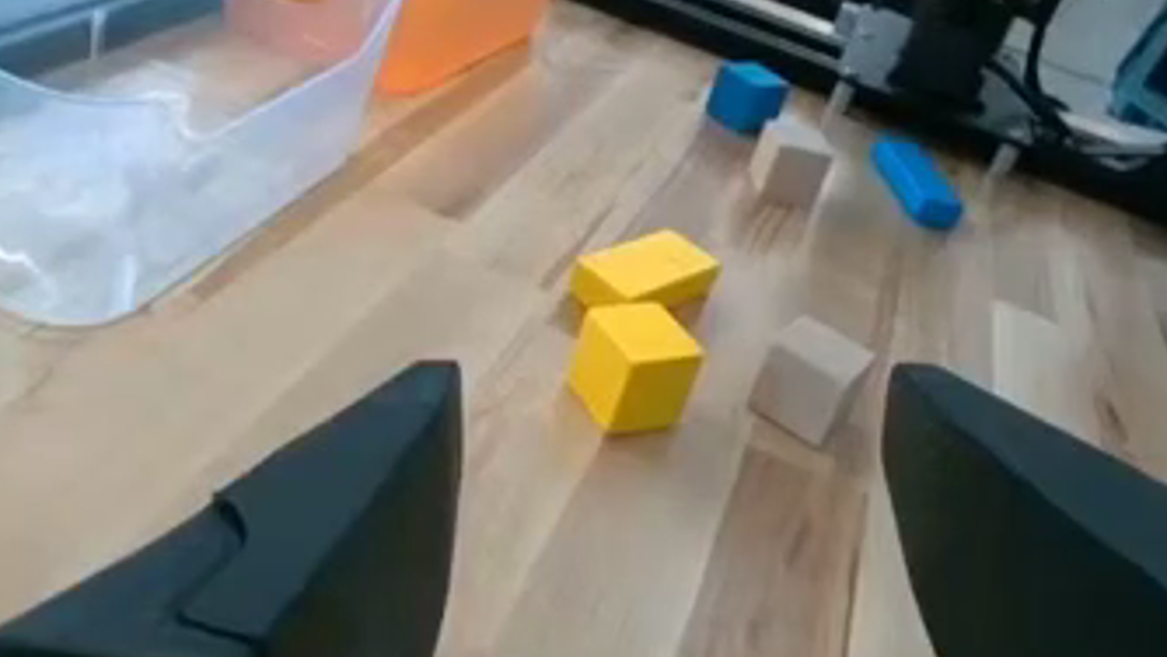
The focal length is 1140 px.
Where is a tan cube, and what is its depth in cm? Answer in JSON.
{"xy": [812, 368], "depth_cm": 38.7}
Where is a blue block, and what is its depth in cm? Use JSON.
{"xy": [927, 200], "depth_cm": 59.3}
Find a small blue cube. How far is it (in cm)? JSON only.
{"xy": [749, 89], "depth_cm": 62.9}
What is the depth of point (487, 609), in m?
0.290
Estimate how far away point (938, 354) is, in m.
0.476
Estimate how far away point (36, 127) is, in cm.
29.8
